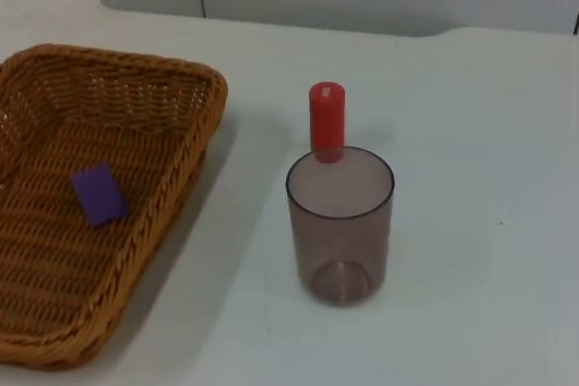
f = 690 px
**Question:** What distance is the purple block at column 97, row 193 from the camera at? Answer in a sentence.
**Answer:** The range from the camera to the purple block at column 97, row 193 is 0.523m.

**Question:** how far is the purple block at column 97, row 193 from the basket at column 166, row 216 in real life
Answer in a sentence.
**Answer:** Measured point to point, the basket at column 166, row 216 and the purple block at column 97, row 193 are 0.075m apart.

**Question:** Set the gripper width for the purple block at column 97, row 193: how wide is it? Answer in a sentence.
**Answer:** The width across the purple block at column 97, row 193 works out to 0.033m.

